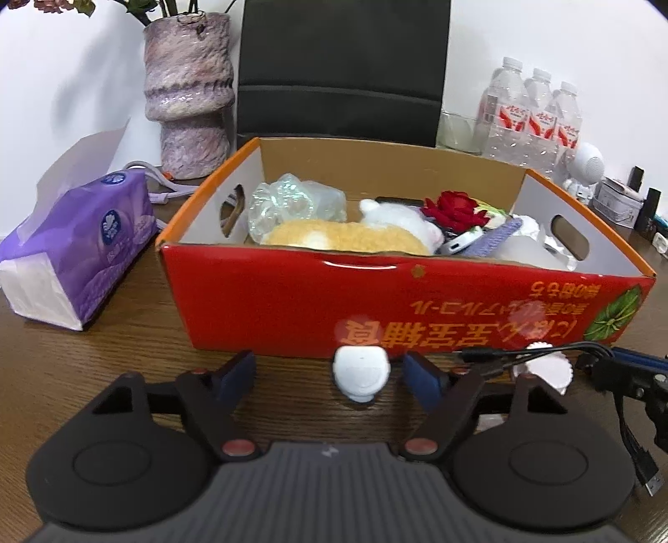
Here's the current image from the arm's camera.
(1) What's the as-the-crow-flies distance from the surface at column 539, row 90 to the red box at pixel column 292, row 300?
Options: 21.1in | 10.6in | 83.9in | 42.1in
Solution: 21.1in
(2) The surface at column 564, row 169 is how far from the camera?
Options: 9.1in | 17.0in | 59.9in | 31.9in
Solution: 17.0in
(3) Roughly how far is the surface at column 527, row 95 from the plush toy at pixel column 355, row 236 in the actual scene?
Options: 17.9in | 35.6in | 4.5in | 9.0in
Solution: 17.9in
(4) The plush toy at pixel column 355, row 236 — depth?
Options: 11.2in | 32.5in | 19.1in | 6.6in
Solution: 6.6in
(5) Is the surface at column 527, row 95 farther from the camera than the surface at column 366, row 409, or is it the other way around?
Options: the surface at column 366, row 409 | the surface at column 527, row 95
Solution: the surface at column 527, row 95
(6) I need to know if the red box at pixel column 292, row 300 is closer than 3.2in to the camera.
Options: Yes | No
Solution: No
